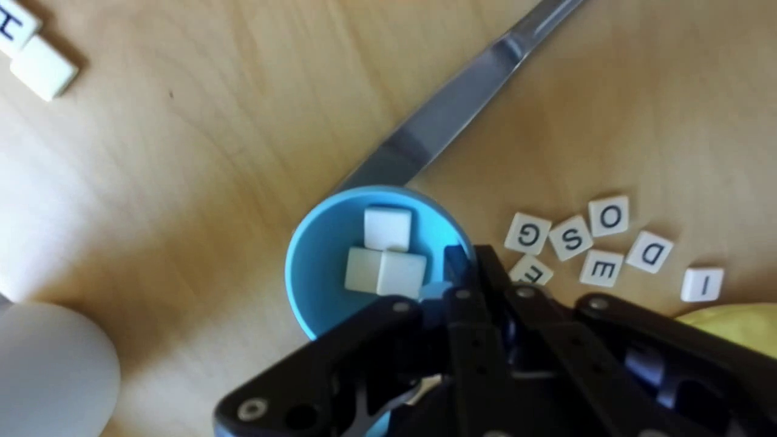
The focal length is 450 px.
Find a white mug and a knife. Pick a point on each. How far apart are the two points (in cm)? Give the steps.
White mug: at (54, 369), depth: about 18.6 cm
Knife: at (437, 124), depth: about 20.2 cm
Difference across the image: about 19.3 cm
Depth difference = 20.2 - 18.6 = 1.6 cm
Distance = sqrt(difference across the image^2 + depth difference^2) = sqrt(19.3^2 + 1.6^2) = 19.4 cm
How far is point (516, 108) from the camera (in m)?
0.206
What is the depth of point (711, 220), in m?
0.229
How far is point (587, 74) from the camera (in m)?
0.204
